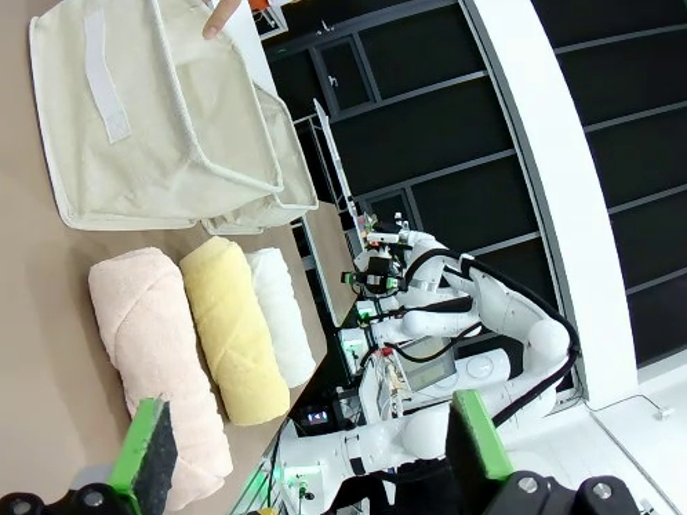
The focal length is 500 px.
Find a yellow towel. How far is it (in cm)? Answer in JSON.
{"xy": [229, 321], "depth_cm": 56.1}
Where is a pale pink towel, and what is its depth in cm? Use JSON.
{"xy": [137, 293], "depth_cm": 37.4}
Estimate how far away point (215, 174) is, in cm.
41.2
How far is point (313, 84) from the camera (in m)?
4.116
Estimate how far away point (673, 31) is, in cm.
322.3
